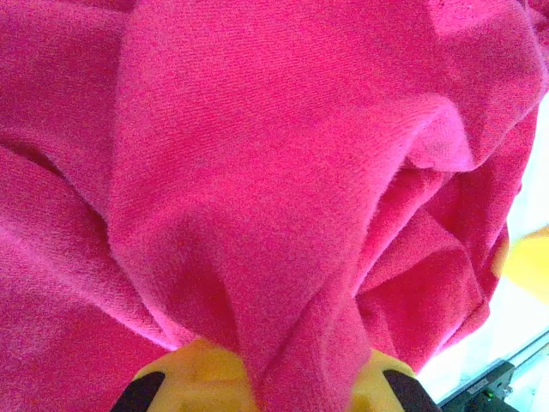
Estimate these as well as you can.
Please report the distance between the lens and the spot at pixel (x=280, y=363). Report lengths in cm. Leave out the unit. 6
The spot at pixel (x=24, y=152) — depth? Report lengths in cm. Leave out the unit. 9
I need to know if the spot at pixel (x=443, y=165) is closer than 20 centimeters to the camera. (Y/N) Y
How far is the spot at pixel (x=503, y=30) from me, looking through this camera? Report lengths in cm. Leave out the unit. 14
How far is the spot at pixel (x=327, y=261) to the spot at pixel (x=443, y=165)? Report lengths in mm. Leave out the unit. 85
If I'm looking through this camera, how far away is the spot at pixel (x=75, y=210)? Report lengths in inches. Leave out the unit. 4
